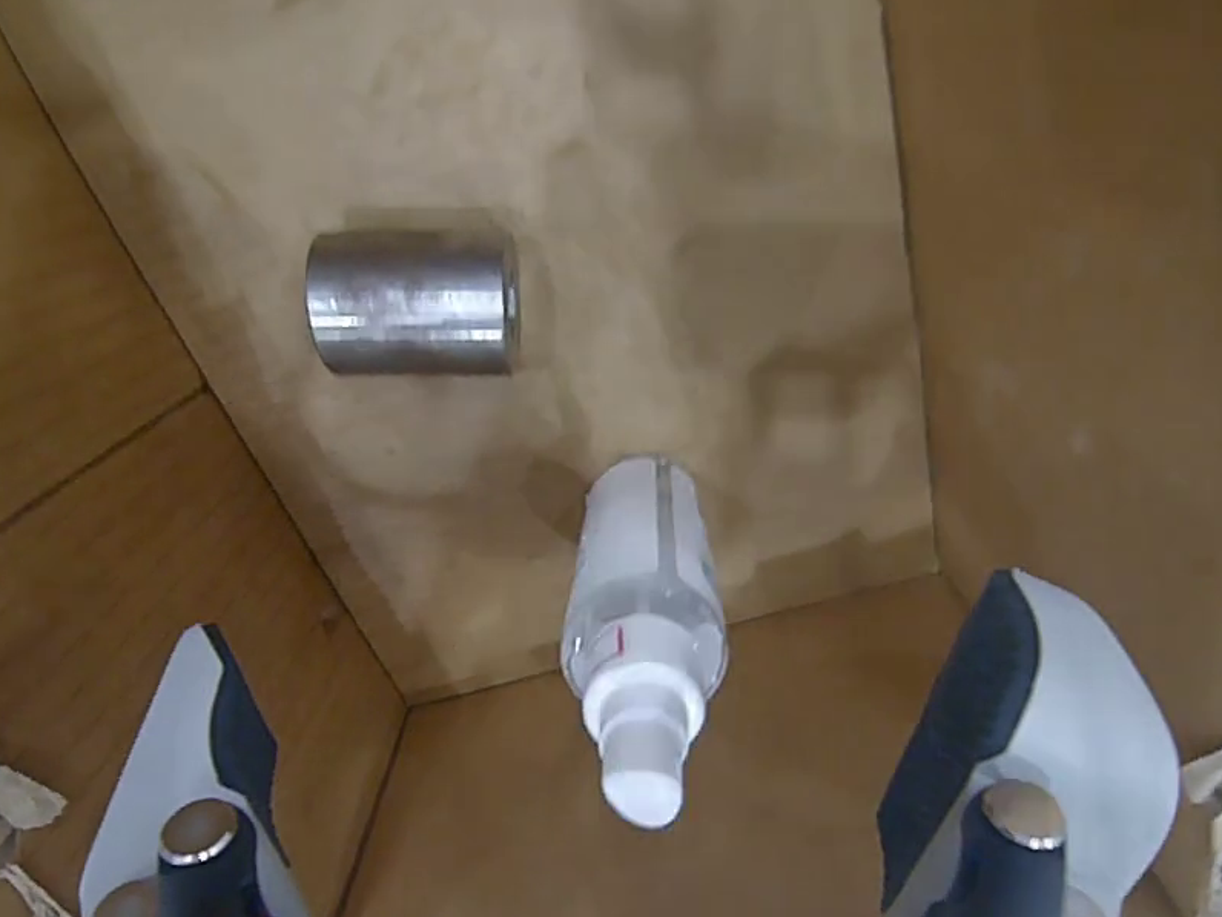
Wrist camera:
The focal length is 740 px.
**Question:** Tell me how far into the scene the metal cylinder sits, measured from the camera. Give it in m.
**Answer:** 0.191

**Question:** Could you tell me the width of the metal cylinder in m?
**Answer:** 0.039

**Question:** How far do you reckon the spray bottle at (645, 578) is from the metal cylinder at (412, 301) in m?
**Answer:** 0.095

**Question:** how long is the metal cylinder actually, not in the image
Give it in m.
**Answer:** 0.056

